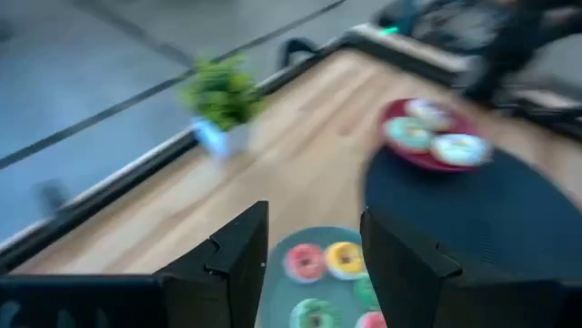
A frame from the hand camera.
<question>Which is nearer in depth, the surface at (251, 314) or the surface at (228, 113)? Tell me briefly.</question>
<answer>It looks like the surface at (251, 314) is nearer.</answer>
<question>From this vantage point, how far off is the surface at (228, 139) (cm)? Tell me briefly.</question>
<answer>The surface at (228, 139) sits about 45.7 cm away.</answer>
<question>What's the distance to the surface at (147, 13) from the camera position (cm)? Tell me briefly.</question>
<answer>About 305.9 cm from the camera.</answer>
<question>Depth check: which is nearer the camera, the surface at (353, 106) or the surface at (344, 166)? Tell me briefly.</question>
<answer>The surface at (344, 166) is nearer the lens.</answer>
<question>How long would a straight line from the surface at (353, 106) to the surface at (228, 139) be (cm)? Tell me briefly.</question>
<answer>Straight line: 31.1 cm.</answer>
